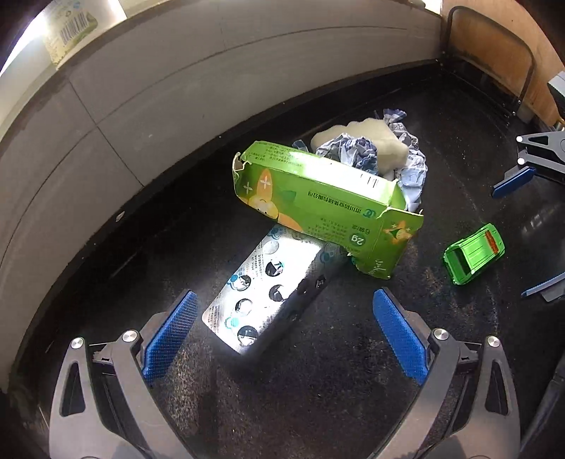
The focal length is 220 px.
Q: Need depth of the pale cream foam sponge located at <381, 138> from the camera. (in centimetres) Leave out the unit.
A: 16.4
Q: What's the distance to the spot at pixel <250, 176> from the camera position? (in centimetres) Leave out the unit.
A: 13.9
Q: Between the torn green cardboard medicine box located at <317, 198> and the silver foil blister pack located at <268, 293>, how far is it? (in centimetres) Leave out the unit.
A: 6.1
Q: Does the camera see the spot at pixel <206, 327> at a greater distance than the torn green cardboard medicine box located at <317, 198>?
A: Yep.
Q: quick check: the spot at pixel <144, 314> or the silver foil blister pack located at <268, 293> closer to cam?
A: silver foil blister pack located at <268, 293>
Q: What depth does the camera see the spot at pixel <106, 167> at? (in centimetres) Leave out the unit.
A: 12.2
